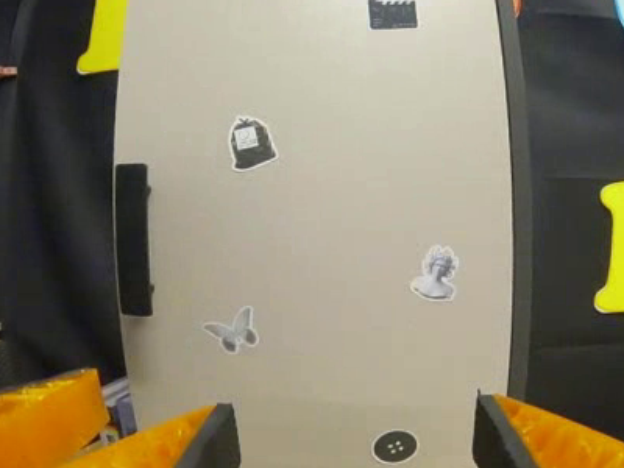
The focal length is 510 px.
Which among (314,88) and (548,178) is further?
(548,178)

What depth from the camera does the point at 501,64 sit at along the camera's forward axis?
32.7 centimetres

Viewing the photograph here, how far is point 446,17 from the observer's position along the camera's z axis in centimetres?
32.8

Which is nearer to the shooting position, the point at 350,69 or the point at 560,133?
the point at 350,69

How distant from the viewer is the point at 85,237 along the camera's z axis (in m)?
0.957

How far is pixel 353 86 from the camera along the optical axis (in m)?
0.337

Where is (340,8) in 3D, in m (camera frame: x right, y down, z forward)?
(0.020, -0.189, 0.334)

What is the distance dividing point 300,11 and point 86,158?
2.519 feet

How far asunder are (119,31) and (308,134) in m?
0.829

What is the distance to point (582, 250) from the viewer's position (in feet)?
2.677

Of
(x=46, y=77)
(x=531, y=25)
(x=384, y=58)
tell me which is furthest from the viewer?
(x=46, y=77)

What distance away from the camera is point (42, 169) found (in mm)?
980

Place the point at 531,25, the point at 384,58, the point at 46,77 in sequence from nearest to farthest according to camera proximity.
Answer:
the point at 384,58 < the point at 531,25 < the point at 46,77

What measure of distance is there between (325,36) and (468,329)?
10.33 inches

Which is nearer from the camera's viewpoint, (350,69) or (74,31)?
(350,69)

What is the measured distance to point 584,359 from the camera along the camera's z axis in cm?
82.8

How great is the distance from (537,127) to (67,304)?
1.025 metres

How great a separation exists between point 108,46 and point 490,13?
34.88 inches

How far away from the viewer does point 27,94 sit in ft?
3.246

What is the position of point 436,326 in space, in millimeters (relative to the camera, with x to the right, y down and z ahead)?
(86, 76, 339)

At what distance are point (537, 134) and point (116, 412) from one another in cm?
83.7

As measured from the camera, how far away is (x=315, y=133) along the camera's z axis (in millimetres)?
341

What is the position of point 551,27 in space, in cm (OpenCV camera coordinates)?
(45.4, -43.7, 78.9)
